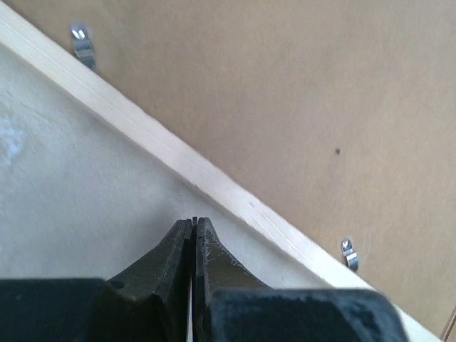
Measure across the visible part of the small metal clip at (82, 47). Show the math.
Real size ~ 2.2 cm
Edges: (77, 23), (87, 66)
Apparent size = sqrt((87 - 77)**2 + (66 - 23)**2) = 44 px
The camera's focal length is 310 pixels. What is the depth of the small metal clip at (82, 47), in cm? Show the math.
Depth = focal length * real size / apparent size = 310 * 2.2 / 44 = 15.5 cm
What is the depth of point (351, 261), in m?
0.195
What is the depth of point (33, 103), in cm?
14.6
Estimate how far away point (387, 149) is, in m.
0.206
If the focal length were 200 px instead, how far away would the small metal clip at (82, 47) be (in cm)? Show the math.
Depth = focal length * real size / apparent size = 200 * 2.2 / 44 = 10.0 cm
